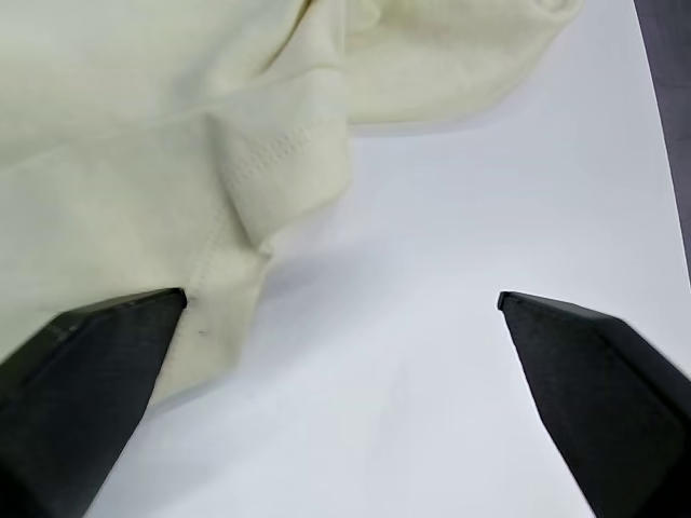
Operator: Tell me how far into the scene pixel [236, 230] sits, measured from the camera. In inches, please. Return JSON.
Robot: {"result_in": 3.9}
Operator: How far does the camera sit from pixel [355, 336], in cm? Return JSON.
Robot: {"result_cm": 14.5}
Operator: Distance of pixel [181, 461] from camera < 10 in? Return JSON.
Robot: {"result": true}
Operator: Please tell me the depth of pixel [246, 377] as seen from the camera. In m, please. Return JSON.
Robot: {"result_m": 0.121}
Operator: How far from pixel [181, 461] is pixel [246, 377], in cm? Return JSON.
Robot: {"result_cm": 3.3}
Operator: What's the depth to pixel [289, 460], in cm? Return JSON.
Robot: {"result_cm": 12.8}
